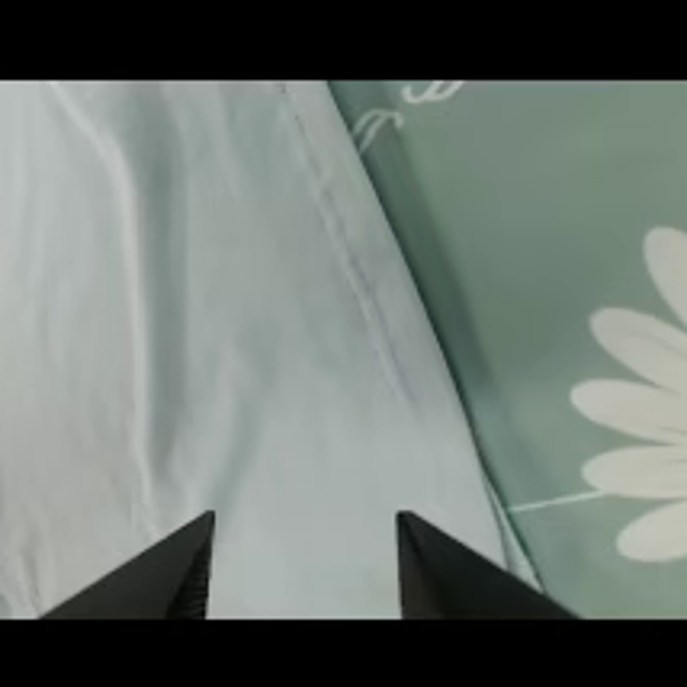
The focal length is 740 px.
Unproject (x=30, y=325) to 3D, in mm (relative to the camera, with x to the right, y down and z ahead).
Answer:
(-152, -9, 351)

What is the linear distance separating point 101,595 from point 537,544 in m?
0.135

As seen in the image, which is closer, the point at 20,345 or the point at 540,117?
the point at 540,117

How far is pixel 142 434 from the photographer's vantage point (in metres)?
0.318

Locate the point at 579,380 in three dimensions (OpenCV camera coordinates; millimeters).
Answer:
(62, 10, 199)

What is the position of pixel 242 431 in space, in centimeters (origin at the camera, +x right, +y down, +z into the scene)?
(-3.9, 3.4, 28.0)

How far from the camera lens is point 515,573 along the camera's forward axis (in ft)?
0.736

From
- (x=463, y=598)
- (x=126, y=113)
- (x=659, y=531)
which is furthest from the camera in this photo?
(x=126, y=113)

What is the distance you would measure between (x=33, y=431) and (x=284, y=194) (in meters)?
0.217

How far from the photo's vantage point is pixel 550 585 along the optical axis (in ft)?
0.722

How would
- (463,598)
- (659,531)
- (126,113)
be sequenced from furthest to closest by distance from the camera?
(126,113) > (659,531) > (463,598)

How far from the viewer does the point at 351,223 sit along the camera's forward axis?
0.228m

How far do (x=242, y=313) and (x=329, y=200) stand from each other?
5.7 cm

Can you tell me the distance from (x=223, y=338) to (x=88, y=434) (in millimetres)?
115

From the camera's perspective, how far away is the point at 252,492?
0.934 feet

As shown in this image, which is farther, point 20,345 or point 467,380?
point 20,345

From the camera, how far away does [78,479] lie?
359 millimetres

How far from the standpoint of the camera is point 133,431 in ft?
1.056

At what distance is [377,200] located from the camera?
22.1cm

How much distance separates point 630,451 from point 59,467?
282 mm

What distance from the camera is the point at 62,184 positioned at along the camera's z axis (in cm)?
30.6

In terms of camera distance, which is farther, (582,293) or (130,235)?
(130,235)

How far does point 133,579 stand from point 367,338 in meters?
0.117
